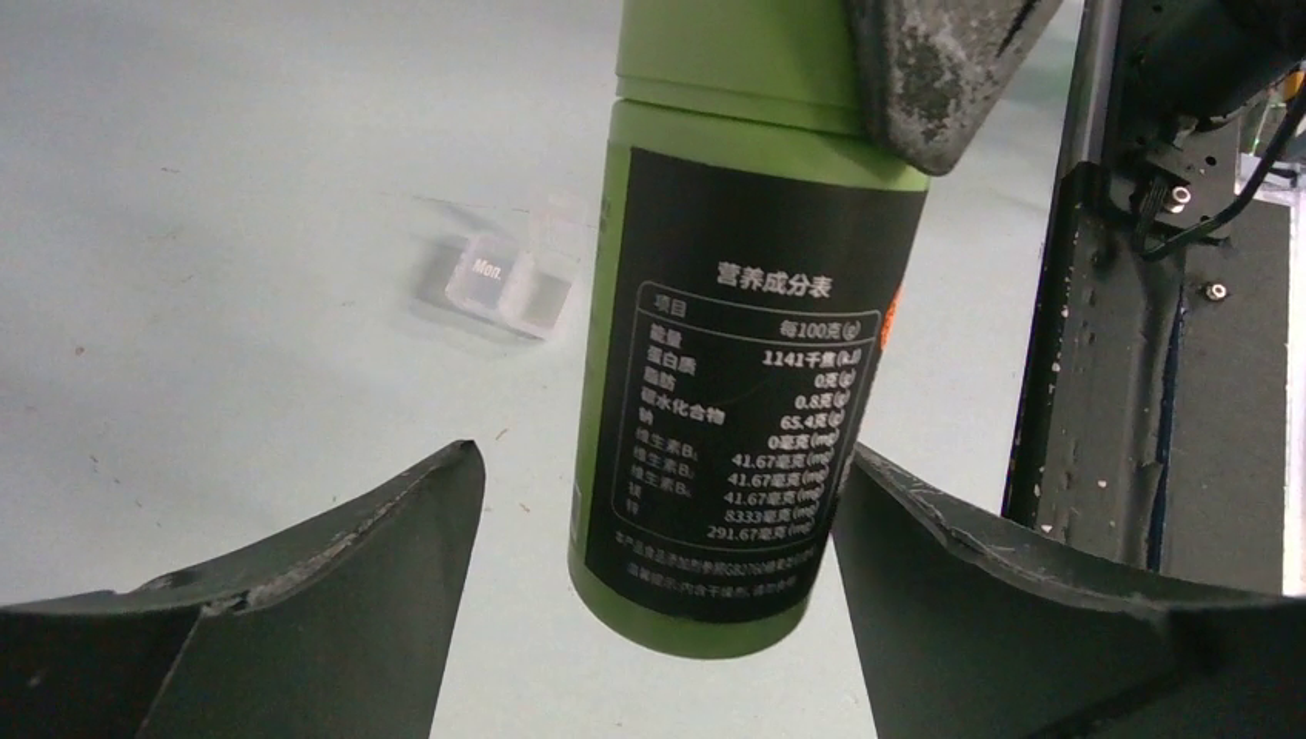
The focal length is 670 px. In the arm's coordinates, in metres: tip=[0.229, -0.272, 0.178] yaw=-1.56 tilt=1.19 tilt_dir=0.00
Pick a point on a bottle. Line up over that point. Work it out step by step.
Bottle: pixel (738, 354)
Where the gripper would land: (650, 455)
Error right in the picture ≈ 0.012 m
Error up in the picture ≈ 0.002 m
Picture right, in the arm's axes = (cos(yaw), sin(yaw)) = (cos(-1.56), sin(-1.56)) = (0.011, -1.000)
Picture up, in the arm's axes = (-sin(yaw), cos(yaw)) = (1.000, 0.011)
Move = error right × picture right + error up × picture up = 0.012 × (0.011, -1.000) + 0.002 × (1.000, 0.011) = (0.002, -0.012) m
Goal = tip + move = (0.229, -0.272) + (0.002, -0.012) = (0.231, -0.284) m
Length of the move = √(0.002² + (-0.012)²) = 0.012 m
Already lined up (within 0.02 m)? 0.012 < 0.02, so yes
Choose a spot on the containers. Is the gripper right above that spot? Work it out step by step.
Containers: pixel (516, 279)
Where the gripper would land: (650, 455)
Error right in the picture ≈ -0.064 m
Error up in the picture ≈ 0.116 m
Picture right, in the arm's axes = (cos(yaw), sin(yaw)) = (cos(-1.56), sin(-1.56)) = (0.011, -1.000)
Picture up, in the arm's axes = (-sin(yaw), cos(yaw)) = (1.000, 0.011)
Move = error right × picture right + error up × picture up = -0.064 × (0.011, -1.000) + 0.116 × (1.000, 0.011) = (0.115, 0.065) m
Goal = tip + move = (0.229, -0.272) + (0.115, 0.065) = (0.344, -0.207) m
Length of the move = √(0.115² + 0.065²) = 0.132 m
Lined up (within 0.02 m)? 0.132 ≥ 0.02, so no
